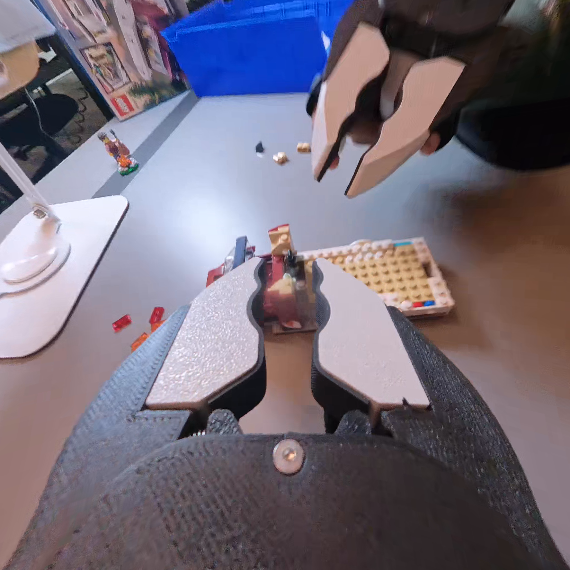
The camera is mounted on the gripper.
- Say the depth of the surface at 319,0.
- Approx. 47.6 centimeters
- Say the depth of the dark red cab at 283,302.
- Approx. 16.5 centimeters
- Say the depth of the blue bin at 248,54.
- Approx. 41.8 centimeters
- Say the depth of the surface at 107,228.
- Approx. 32.6 centimeters
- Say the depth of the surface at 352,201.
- Approx. 27.8 centimeters
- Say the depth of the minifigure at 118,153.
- Approx. 42.3 centimeters
